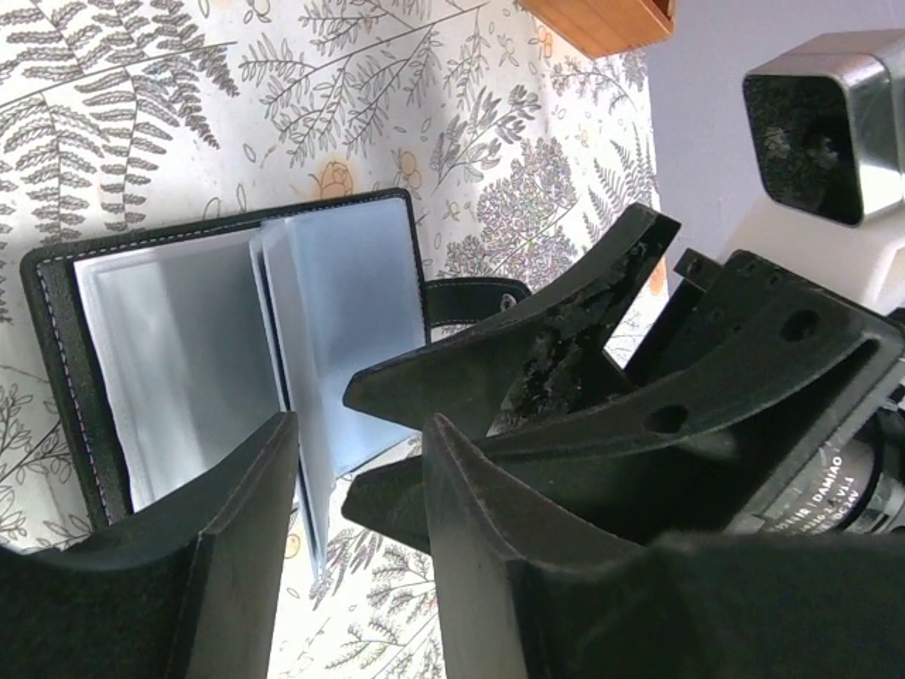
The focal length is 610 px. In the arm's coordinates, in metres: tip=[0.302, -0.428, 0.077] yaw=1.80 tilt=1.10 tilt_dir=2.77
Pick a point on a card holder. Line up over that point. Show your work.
Card holder: pixel (173, 374)
Where the gripper would land: (214, 398)
Offset right in the image: about -0.014 m
Offset up in the image: about 0.009 m
Image right, in the arm's axes = (cos(yaw), sin(yaw)) = (cos(1.80), sin(1.80)) = (-0.227, 0.974)
Image up, in the arm's axes = (-sin(yaw), cos(yaw)) = (-0.974, -0.227)
Move = offset right * image right + offset up * image up = -0.014 * (-0.227, 0.974) + 0.009 * (-0.974, -0.227) = (-0.006, -0.016) m
Target = tip + move = (0.302, -0.428) + (-0.006, -0.016) = (0.296, -0.444) m
Length of the move = sqrt((-0.006)^2 + (-0.016)^2) = 0.017 m
Lined up before moving (within 0.02 m)? 0.017 < 0.02, so yes
